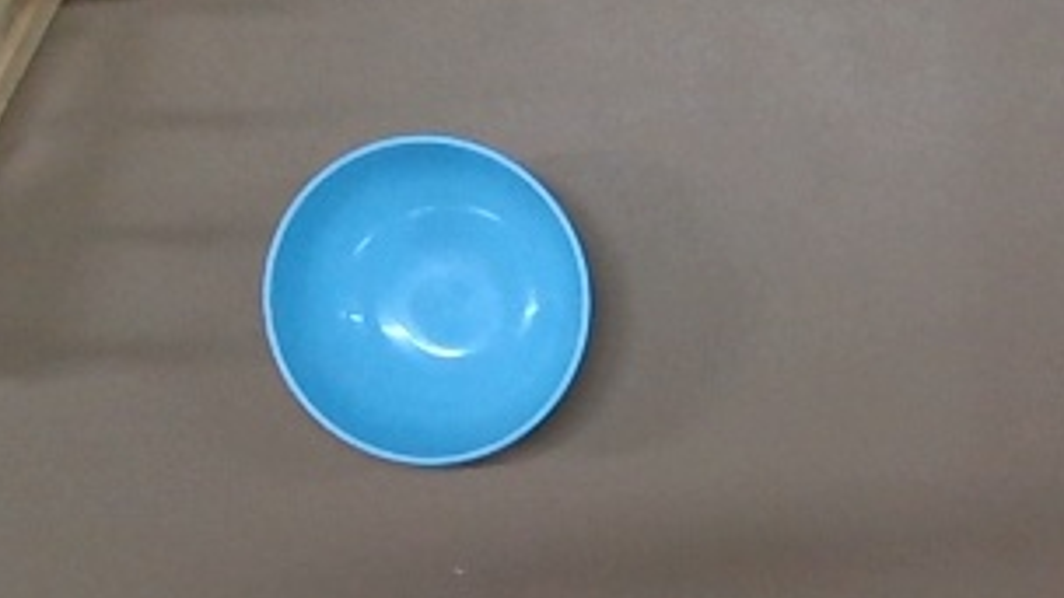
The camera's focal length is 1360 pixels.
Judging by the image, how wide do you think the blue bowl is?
~5.4 inches.
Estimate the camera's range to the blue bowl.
~23.3 inches.
